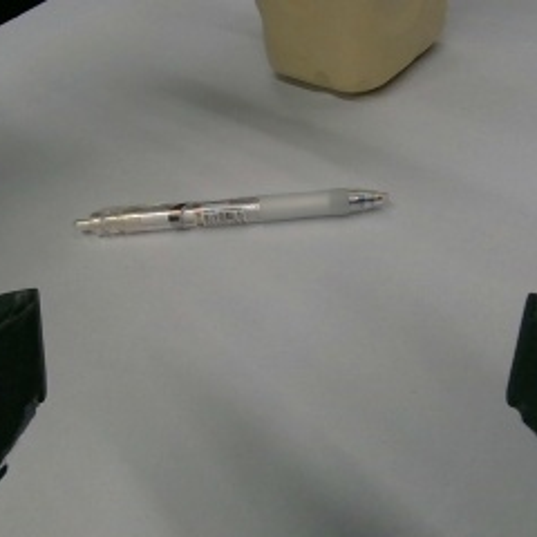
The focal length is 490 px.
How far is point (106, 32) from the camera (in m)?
0.412
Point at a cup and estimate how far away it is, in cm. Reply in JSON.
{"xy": [350, 39], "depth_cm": 23.3}
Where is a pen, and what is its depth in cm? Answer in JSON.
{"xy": [233, 209], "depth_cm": 21.8}
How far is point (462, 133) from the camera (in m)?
0.219
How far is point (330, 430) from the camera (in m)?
0.152
